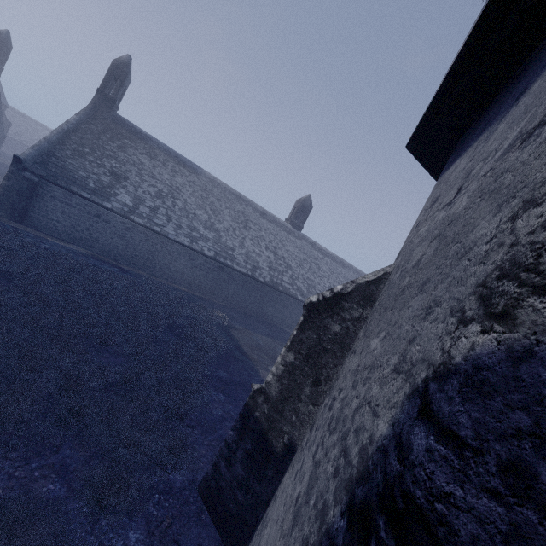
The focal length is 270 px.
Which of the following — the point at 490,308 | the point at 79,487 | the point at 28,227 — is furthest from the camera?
the point at 28,227

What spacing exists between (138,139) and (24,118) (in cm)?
6843

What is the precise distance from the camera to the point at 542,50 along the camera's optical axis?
244cm

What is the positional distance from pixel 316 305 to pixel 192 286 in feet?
54.4

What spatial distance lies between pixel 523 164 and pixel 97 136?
23.3 metres

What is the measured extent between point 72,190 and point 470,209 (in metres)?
19.1

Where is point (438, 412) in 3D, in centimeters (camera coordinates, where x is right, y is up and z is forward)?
(72, -61, 120)

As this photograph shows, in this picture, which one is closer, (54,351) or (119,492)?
(119,492)

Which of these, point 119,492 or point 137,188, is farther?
point 137,188

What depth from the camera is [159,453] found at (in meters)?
4.99

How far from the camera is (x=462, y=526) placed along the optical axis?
96 centimetres

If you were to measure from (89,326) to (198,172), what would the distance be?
18.7m

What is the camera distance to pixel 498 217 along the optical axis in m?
1.59

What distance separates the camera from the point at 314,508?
2.09m

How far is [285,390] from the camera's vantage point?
4547 mm

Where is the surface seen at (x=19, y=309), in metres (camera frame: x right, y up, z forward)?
(-6.71, -0.96, 7.22)

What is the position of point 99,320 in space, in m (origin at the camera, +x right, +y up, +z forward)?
(-5.42, -1.48, 8.52)

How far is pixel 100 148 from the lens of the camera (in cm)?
1816

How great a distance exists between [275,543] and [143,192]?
20095mm

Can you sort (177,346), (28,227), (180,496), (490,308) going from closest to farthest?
(490,308) → (180,496) → (177,346) → (28,227)

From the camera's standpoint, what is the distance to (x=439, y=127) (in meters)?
4.00

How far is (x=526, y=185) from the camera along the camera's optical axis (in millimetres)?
1466

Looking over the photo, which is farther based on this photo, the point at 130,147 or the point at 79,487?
the point at 130,147
